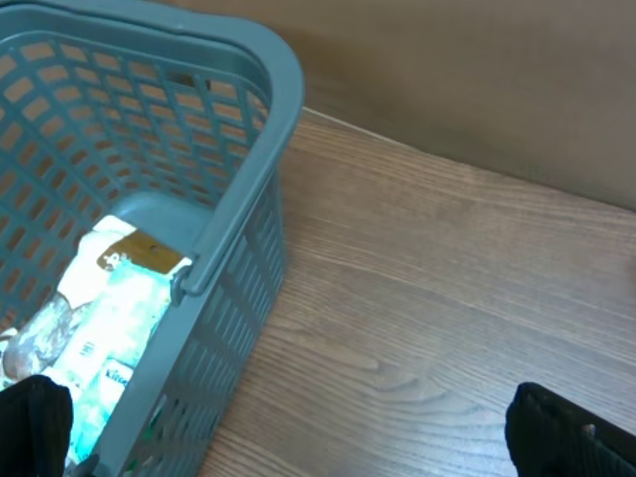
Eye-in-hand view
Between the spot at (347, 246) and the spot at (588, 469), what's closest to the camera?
spot at (588, 469)
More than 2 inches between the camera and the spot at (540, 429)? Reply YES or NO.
YES
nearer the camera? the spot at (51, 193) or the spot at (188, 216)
spot at (51, 193)
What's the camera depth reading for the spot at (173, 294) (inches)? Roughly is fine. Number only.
8
